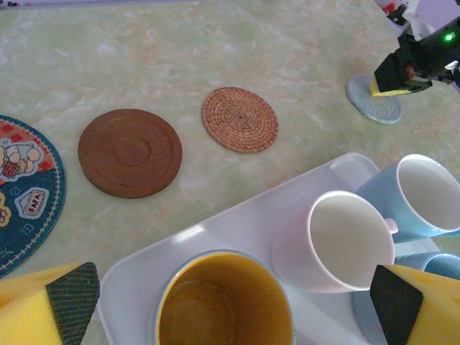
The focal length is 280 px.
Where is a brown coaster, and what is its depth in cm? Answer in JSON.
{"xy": [130, 152], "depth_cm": 31.0}
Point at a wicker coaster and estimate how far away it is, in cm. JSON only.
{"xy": [239, 118], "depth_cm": 38.2}
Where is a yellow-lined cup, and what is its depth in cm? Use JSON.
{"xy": [224, 309], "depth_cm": 26.3}
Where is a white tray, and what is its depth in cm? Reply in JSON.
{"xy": [236, 223], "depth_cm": 31.2}
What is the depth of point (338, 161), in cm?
39.0
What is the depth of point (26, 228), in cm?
25.4
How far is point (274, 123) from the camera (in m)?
0.40
